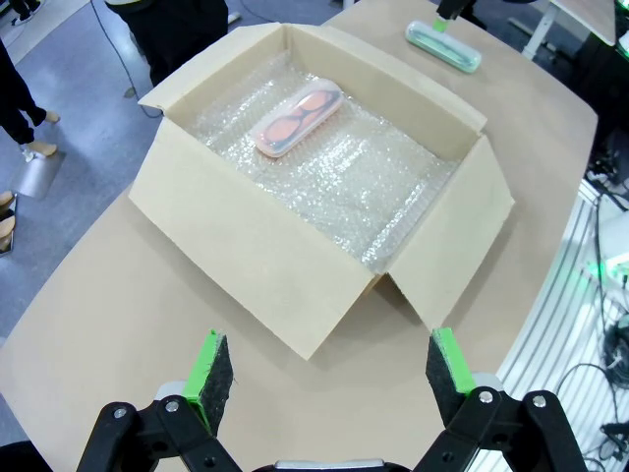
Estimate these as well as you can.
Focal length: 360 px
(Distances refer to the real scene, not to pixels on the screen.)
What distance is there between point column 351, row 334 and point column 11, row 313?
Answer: Roughly 170.3 centimeters.
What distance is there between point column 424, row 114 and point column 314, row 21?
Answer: Roughly 187.6 centimeters.
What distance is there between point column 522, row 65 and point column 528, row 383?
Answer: Roughly 67.4 centimeters.
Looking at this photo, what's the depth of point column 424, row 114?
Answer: Roughly 48.5 centimeters.
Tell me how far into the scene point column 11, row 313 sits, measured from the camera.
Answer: Roughly 122.9 centimeters.
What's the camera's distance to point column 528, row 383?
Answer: Roughly 54.8 centimeters.
